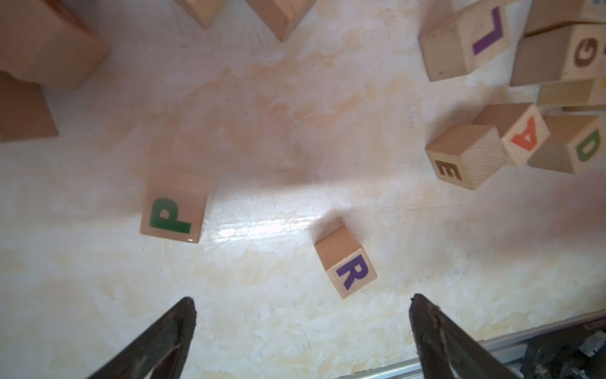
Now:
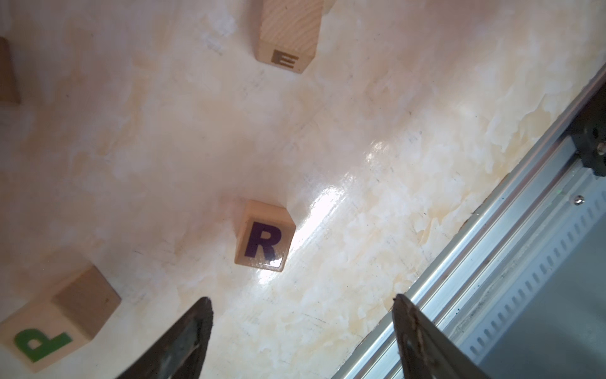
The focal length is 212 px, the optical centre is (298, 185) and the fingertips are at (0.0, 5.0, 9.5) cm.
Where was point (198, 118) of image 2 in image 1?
[365, 150]
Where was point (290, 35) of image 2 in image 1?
[474, 168]
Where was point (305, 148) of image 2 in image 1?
[401, 224]
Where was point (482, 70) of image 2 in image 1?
[519, 265]
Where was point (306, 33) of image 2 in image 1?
[481, 175]
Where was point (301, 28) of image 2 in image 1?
[481, 170]
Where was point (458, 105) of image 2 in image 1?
[493, 273]
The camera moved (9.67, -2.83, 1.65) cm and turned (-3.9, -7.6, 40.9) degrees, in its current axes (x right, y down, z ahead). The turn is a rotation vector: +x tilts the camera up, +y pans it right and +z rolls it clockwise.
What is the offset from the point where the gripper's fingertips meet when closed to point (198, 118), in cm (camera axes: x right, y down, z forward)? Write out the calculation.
Same point in image 1: (365, 150)
Lens distortion: small
Corrected for the turn = (365, 150) rotated by (3.9, 7.6, -40.9) degrees = (349, 87)
Disparity in x = 349 − 198 = 151 px
Pixels from centre = 349 − 298 = 51 px
Depth = (focal length × move right − pixels from centre × move ahead) / disparity = (212 × 9.67 − 51 × 1.65) / 151 = (2050.04 − 84.15) / 151 = 1965.89 / 151 = 13.0 cm
Right of the camera ≈ -6.2 cm
Down from the camera ≈ -3.8 cm
Offset = (right, down, depth) − fingertips = (-6.2, -3.8, 13.0) − (0.0, 5.0, 9.5) = (-6.2, -8.8, 3.5) cm
If I closed now, would that point be between the fingertips? no
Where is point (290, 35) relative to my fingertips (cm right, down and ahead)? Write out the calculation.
Same point in image 1: (474, 168)
Lens distortion: small
Corrected for the turn = (474, 168) rotated by (3.9, 7.6, -40.9) degrees = (461, 13)
Disparity in x = 461 − 290 = 171 px
Pixels from centre = 461 − 298 = 163 px
Depth = (focal length × move right − pixels from centre × move ahead) / disparity = (212 × 9.67 − 163 × 1.65) / 171 = (2050.04 − 268.95) / 171 = 1781.09 / 171 = 10.4 cm
Right of the camera ≈ -0.4 cm
Down from the camera ≈ -6.9 cm
Offset = (right, down, depth) − fingertips = (-0.4, -6.9, 10.4) − (0.0, 5.0, 9.5) = (-0.4, -11.9, 0.9) cm
If I closed now, would that point be between the fingertips? no
